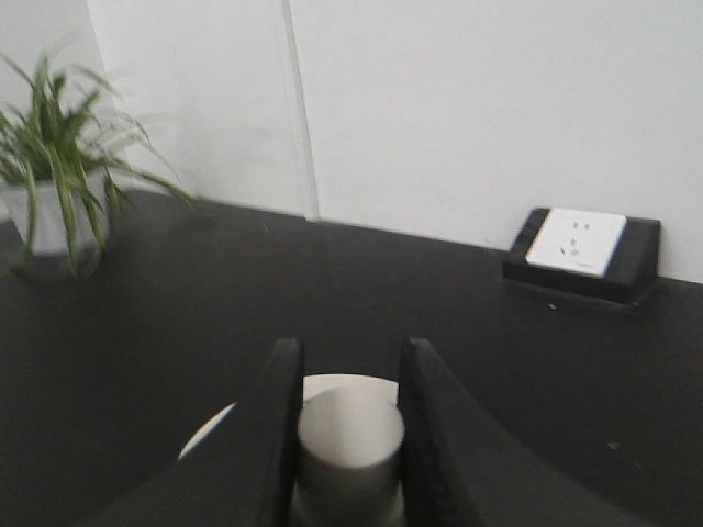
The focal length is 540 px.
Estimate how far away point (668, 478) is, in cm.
35.2
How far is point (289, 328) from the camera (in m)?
0.61
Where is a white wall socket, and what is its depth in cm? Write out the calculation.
Pixel: (577, 240)
Edge pixels: (538, 233), (615, 247)
Apparent size = sqrt((615 - 538)^2 + (247 - 233)^2) = 78 px
Real size ≈ 8.6 cm
Distance from the camera = focal length * real size / apparent size = 540 * 8.6 / 78 = 59.5 cm
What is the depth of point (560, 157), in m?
0.66
